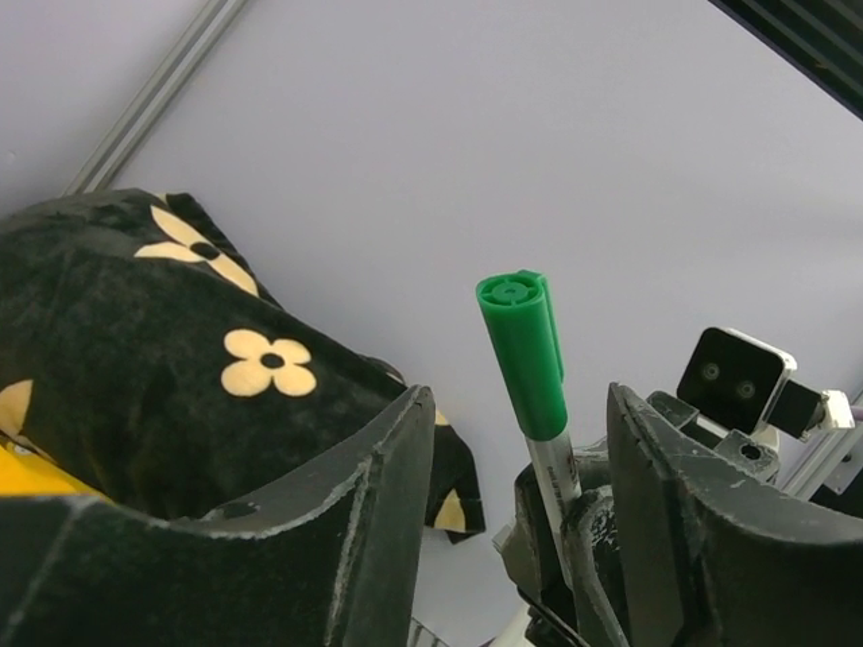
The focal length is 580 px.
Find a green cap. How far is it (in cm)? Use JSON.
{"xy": [515, 303], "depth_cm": 10.7}
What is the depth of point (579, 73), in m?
0.79
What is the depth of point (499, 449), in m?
0.82
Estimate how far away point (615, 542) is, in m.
0.17
